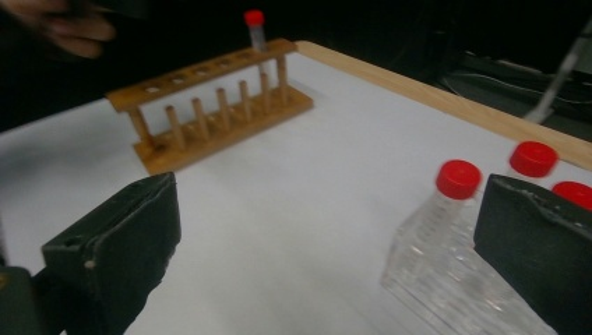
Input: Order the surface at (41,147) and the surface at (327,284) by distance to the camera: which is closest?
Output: From the camera's viewpoint, the closer of the surface at (41,147) and the surface at (327,284) is the surface at (327,284).
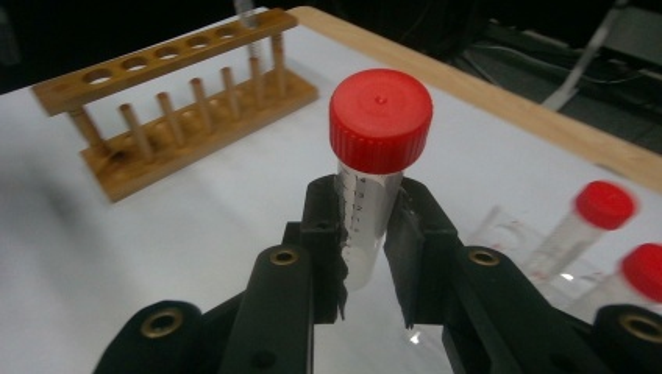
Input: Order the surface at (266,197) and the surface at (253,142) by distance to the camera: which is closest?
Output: From the camera's viewpoint, the closer of the surface at (266,197) and the surface at (253,142) is the surface at (266,197).
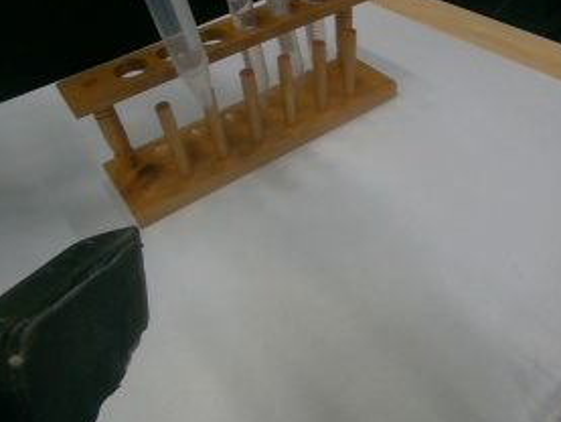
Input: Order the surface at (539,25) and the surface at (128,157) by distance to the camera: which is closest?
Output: From the camera's viewpoint, the closer of the surface at (539,25) and the surface at (128,157) is the surface at (128,157).
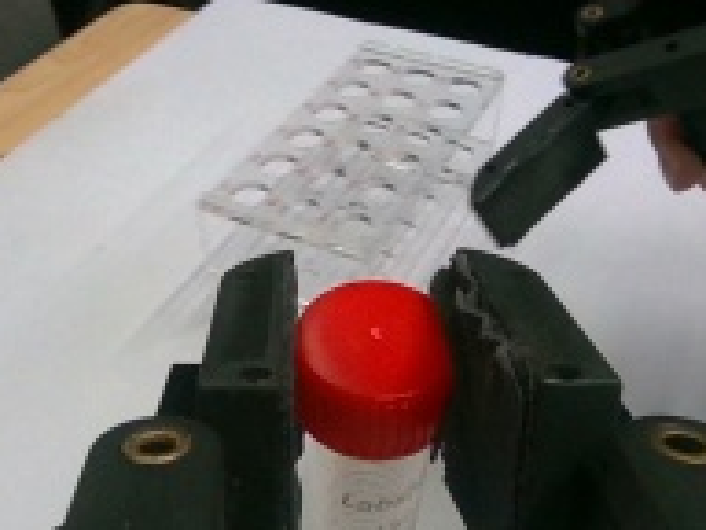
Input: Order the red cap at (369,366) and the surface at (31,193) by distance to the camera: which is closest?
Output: From the camera's viewpoint, the closer of the red cap at (369,366) and the surface at (31,193) is the red cap at (369,366).
